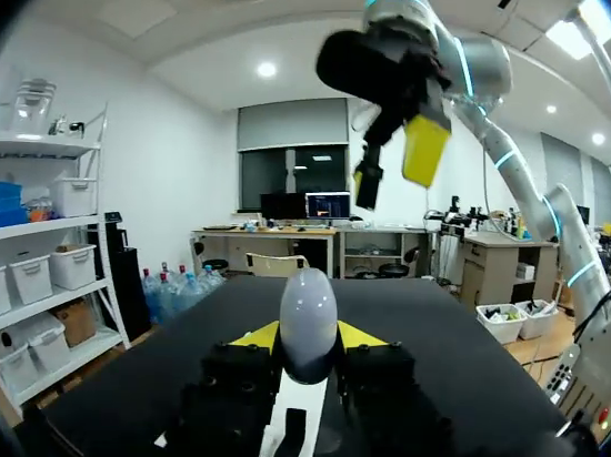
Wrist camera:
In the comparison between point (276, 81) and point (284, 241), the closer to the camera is point (276, 81).
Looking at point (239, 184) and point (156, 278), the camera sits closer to point (156, 278).
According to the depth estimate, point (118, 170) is 1.52 metres from the camera.
